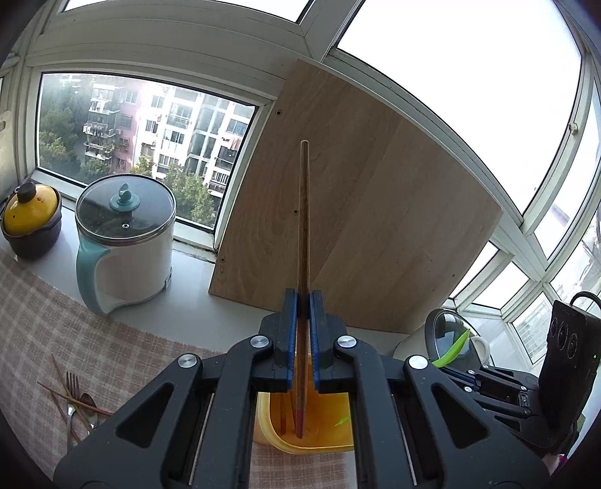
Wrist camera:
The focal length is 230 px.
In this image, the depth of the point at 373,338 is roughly 49 cm.
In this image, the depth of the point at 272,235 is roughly 36 cm.
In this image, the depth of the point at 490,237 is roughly 43 cm.
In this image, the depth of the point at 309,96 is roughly 26 cm.
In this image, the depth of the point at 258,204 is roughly 33 cm.
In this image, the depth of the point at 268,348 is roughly 8 cm.
